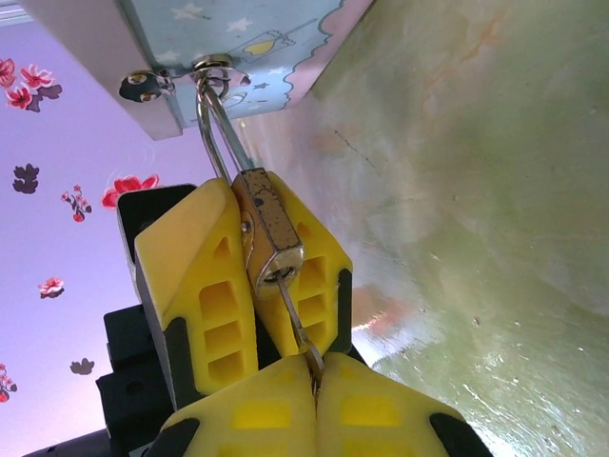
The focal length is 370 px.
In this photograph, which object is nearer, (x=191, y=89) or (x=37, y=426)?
(x=191, y=89)

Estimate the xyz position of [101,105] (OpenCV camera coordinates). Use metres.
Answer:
(-0.400, -0.241, 0.714)

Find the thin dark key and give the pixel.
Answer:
(303, 338)

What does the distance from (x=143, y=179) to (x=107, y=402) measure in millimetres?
670

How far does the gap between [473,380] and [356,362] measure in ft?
0.191

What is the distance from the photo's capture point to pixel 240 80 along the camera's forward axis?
0.418ft

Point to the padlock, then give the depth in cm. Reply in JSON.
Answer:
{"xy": [269, 233], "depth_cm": 8.8}

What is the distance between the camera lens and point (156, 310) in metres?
0.097

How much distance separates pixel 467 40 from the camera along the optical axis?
0.256ft

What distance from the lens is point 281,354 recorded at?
125 mm

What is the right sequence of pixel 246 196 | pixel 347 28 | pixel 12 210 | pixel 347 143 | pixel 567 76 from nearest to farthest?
pixel 567 76, pixel 246 196, pixel 347 28, pixel 347 143, pixel 12 210

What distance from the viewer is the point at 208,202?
99 mm

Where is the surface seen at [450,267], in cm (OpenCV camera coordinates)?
(4.4, 1.2, 11.3)

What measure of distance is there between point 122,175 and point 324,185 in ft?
2.080

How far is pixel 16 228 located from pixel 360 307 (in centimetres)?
74.0

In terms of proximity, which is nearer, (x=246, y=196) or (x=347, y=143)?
(x=246, y=196)

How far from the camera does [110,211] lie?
0.717m

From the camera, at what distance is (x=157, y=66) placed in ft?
0.331

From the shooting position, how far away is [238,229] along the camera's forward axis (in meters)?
0.097
